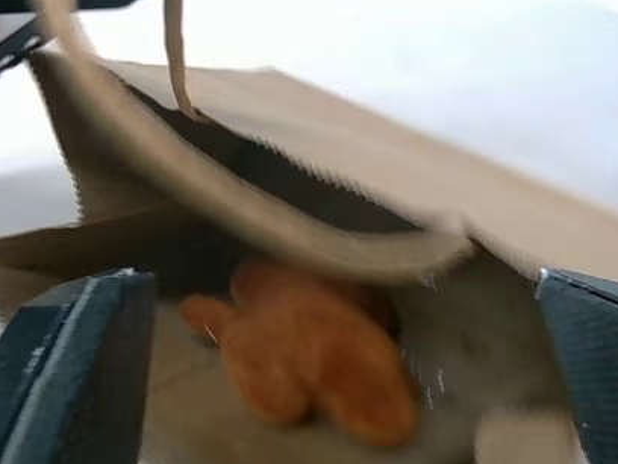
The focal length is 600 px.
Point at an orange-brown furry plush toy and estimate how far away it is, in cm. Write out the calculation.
Position in the image: (303, 337)
Opposite edges: (185, 320), (407, 376)
Size in the image = √((407 − 185)² + (376 − 320)²) = 229 px
True size ≈ 8.3 cm
Distance = focal length × true size / size in the image = 600 × 8.3 / 229 = 21.7 cm
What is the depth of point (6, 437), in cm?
5.7
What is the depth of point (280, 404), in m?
0.20
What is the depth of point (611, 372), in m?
0.08
